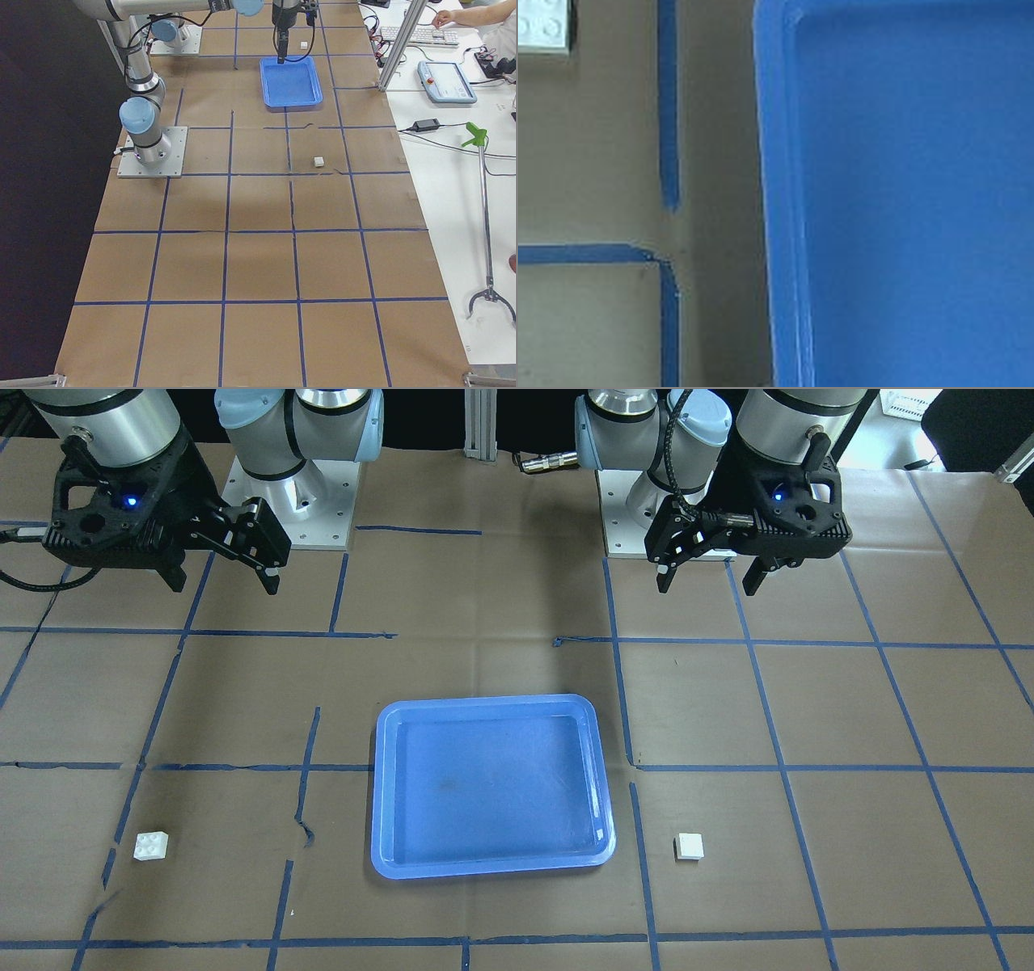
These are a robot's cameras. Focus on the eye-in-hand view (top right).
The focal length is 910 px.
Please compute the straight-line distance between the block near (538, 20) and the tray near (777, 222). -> 16.3 cm
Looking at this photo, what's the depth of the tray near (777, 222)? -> 46.5 cm
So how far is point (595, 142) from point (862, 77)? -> 14.7 cm
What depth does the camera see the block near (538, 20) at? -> 47.5 cm
